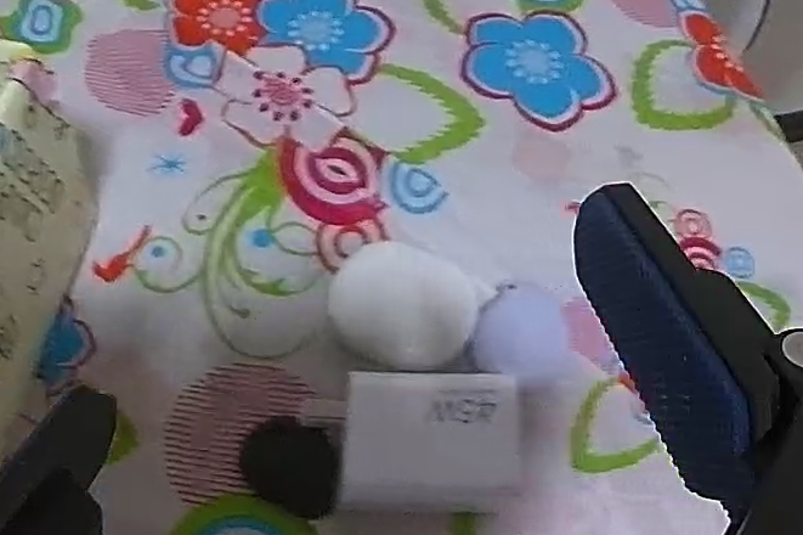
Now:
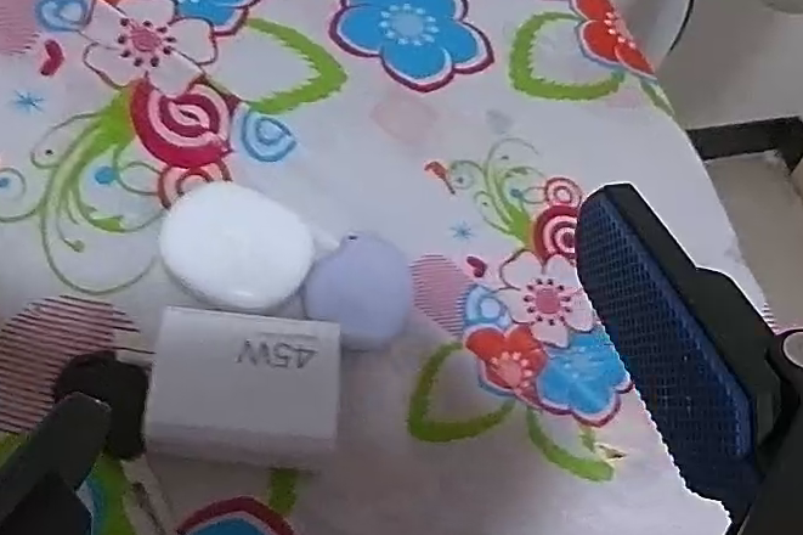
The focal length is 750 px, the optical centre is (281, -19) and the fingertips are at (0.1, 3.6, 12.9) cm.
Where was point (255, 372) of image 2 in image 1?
[439, 427]
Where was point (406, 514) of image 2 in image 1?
out of view
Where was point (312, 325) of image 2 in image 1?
[490, 378]
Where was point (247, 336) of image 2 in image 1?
[433, 395]
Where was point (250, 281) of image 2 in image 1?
[423, 339]
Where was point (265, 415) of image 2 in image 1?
[442, 463]
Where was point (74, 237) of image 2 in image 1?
[239, 303]
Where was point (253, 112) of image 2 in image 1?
[400, 163]
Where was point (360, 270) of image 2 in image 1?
[518, 317]
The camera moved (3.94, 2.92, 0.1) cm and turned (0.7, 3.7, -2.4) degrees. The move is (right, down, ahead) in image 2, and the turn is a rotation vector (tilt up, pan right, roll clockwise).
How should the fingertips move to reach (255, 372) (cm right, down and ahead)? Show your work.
In image 1: (439, 427)
Lens distortion: too large to triangulate
Depth by eye ≈ 20.2 cm
Right of the camera ≈ -0.8 cm
Down from the camera ≈ 11.7 cm
From the fingertips = (right, down, depth) − fingertips = (-0.8, 11.7, 20.2) − (0.1, 3.6, 12.9) = (-0.9, 8.1, 7.3) cm
Between the fingers? no
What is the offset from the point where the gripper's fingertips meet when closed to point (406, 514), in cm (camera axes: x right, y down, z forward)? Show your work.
In image 1: out of view, so can't triangulate
Depth by eye ≈ 18.6 cm
Right of the camera ≈ 3.9 cm
Down from the camera ≈ 16.4 cm
From the fingertips = (right, down, depth) − fingertips = (3.9, 16.4, 18.6) − (0.1, 3.6, 12.9) = (3.8, 12.8, 5.7) cm
Between the fingers? no
